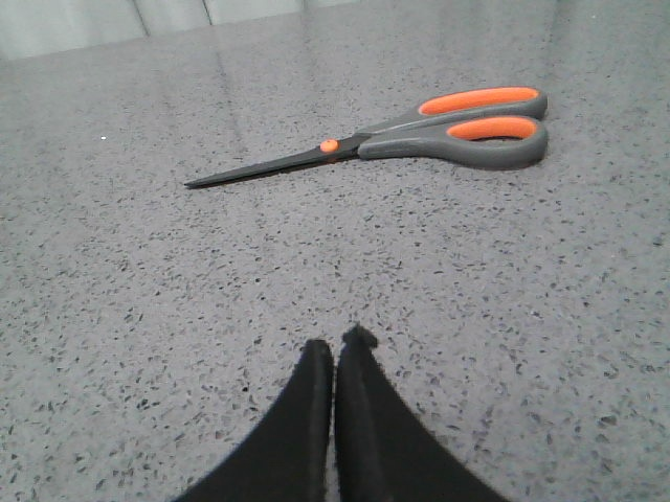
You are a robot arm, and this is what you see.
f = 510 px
Who's closer to the camera, the point at <375, 438> or the point at <529, 471>? Tell me briefly.

The point at <375, 438>, it seems.

Estimate the distance from the camera to the point at <654, 205>. Report lengths in millimeters. Tell me briefly.

Around 208 millimetres.

Estimate the distance from the camera to the point at <607, 195>. Report lengths in millimeters. Tell me briefly.

I'd say 218 millimetres.

Find how much deeper the point at <327, 103> is than the point at <210, 432> in this image. Report lengths in millimeters. Tell me briefly.

194 millimetres, approximately.

From the camera, how far is the point at <470, 244>, in millimeters? Tell me briefly.

About 205 millimetres.

Estimate, in the real 3D scene, the distance from the point at <210, 432> to the point at <327, 103>. Report lengths in millimeters. Tell me briefly.

I get 244 millimetres.

Tell me how far it is between the point at <470, 244> and the point at <607, 195>. Report lengths in millimeters. Tell me briefly.

My estimate is 65 millimetres.

